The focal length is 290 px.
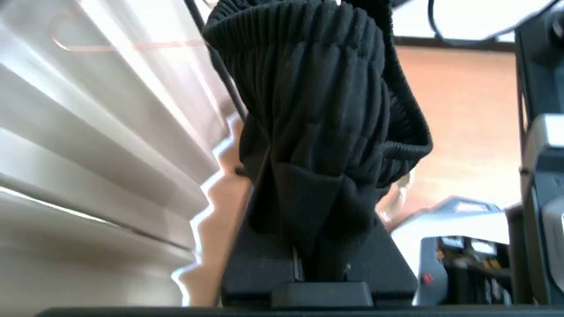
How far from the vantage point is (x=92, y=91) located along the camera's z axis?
0.776 meters

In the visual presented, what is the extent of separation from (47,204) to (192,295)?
812mm

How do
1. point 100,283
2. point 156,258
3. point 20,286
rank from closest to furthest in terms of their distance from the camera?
point 20,286
point 100,283
point 156,258

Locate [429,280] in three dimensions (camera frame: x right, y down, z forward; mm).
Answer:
(481, 388, 914)

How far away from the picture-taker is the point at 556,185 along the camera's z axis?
1.263 ft

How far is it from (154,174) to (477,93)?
154.5 centimetres

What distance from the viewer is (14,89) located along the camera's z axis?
575mm

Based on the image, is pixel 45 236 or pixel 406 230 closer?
pixel 45 236

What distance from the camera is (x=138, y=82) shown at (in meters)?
0.867

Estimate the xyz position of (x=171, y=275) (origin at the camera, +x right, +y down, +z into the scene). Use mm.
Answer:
(-481, 515, 1274)

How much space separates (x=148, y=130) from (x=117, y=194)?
239 mm

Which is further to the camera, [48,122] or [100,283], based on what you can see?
[100,283]

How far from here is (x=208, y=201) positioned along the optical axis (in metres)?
1.447

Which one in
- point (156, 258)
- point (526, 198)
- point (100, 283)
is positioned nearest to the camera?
point (526, 198)

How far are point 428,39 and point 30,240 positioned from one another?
6.169 ft

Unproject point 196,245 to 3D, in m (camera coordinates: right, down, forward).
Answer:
(-0.387, 0.403, 1.348)

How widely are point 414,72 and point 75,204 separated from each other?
161.4cm

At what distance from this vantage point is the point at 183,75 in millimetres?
1113

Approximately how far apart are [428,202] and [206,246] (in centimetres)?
102.8

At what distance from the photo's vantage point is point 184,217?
4.406ft

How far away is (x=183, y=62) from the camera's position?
42.64 inches

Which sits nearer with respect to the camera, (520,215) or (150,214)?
(520,215)

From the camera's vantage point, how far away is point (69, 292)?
0.765 m
